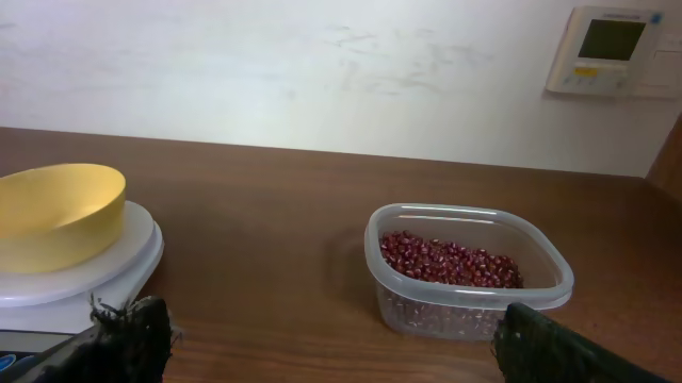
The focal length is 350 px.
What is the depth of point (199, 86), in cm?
58.0
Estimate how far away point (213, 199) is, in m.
0.463
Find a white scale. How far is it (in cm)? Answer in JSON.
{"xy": [44, 297], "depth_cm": 26.3}
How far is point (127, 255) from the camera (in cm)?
30.2
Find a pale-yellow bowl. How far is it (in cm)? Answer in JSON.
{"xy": [62, 200], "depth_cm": 33.1}
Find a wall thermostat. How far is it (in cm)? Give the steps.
Location: (610, 40)
Edges: (559, 47), (650, 54)
Apparent size = sqrt((650 - 559)^2 + (54 - 47)^2) = 91 px
Physical size ≈ 13.9 cm
Distance = focal length * physical size / apparent size = 350 * 13.9 / 91 = 53.5 cm
